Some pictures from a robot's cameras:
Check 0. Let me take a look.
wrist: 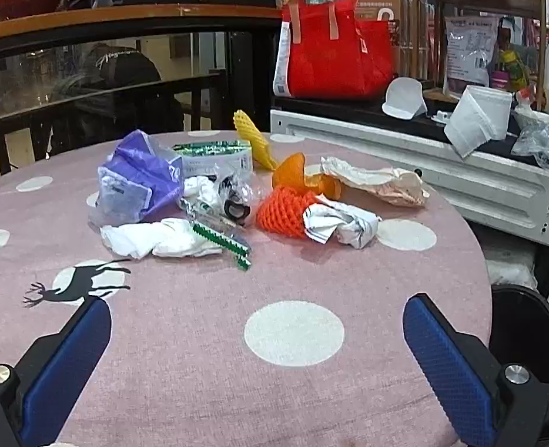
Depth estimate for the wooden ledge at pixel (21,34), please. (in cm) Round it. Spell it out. forty-four centimetres
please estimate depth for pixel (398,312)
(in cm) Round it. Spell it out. twenty-six centimetres
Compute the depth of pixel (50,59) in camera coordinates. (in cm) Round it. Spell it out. one hundred ten centimetres
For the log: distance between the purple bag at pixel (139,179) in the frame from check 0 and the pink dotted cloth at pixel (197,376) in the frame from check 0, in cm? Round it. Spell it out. twenty-five centimetres
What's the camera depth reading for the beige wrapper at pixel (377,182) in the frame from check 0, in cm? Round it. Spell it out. thirty-seven centimetres
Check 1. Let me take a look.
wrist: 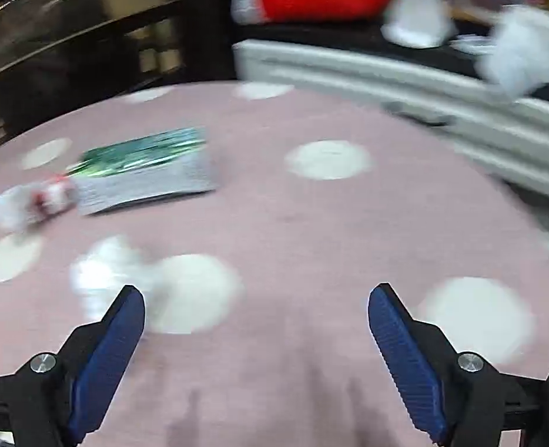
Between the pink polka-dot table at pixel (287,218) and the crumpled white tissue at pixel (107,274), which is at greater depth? the pink polka-dot table
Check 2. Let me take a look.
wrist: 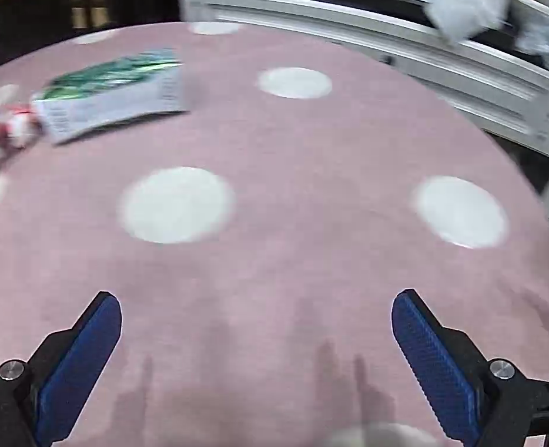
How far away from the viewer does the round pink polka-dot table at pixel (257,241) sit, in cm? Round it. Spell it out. twenty centimetres
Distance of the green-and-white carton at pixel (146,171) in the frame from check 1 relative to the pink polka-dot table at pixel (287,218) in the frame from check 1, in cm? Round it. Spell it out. twelve centimetres
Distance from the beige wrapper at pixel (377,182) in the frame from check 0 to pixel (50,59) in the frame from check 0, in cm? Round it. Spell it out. one hundred thirty-five centimetres
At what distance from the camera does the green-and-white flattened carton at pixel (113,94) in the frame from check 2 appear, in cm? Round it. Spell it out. twenty-five centimetres
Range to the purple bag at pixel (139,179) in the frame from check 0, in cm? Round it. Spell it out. thirty-nine centimetres
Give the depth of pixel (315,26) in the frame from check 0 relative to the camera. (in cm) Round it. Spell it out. eighty centimetres
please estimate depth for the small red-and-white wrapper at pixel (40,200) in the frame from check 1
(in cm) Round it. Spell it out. twenty-nine centimetres
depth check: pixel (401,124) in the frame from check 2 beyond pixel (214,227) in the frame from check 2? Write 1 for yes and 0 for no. 1
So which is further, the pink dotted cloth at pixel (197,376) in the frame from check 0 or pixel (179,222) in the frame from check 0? pixel (179,222) in the frame from check 0
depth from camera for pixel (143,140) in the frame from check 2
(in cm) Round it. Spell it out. twenty-six centimetres
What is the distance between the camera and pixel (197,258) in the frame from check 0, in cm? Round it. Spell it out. thirty-three centimetres
